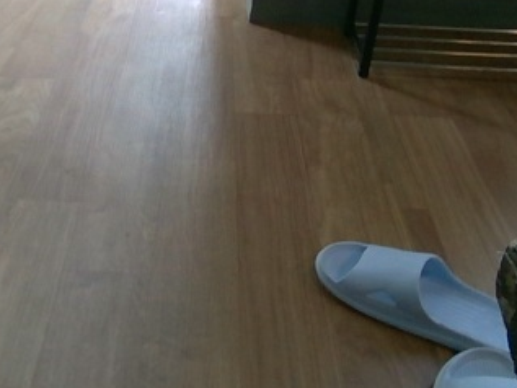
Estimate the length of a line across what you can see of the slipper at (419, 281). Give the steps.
Real size ≈ 8.5 cm
Edges: (402, 328), (430, 254)
Apparent size = √((430 - 402)² + (328 - 254)²) = 79 px
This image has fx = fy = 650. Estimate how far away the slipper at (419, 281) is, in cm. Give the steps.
Distance = focal length × real size / apparent size = 650 × 8.5 / 79 = 69.9 cm
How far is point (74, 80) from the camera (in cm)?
116.7
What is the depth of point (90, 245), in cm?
80.8
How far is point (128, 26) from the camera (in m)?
1.381
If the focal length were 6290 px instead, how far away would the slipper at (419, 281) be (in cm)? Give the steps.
Distance = focal length × real size / apparent size = 6290 × 8.5 / 79 = 676.8 cm
